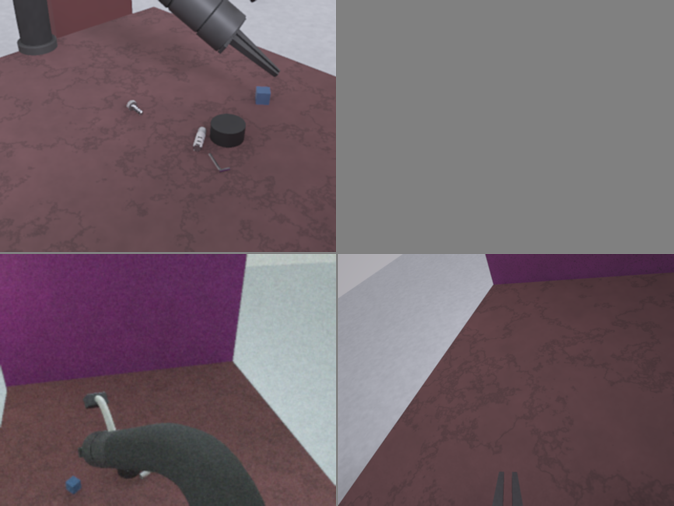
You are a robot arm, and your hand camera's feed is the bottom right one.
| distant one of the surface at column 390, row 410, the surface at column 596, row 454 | The surface at column 390, row 410 |
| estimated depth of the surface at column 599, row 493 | 18 cm |
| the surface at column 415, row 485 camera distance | 23 cm |
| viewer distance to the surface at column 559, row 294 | 42 cm |
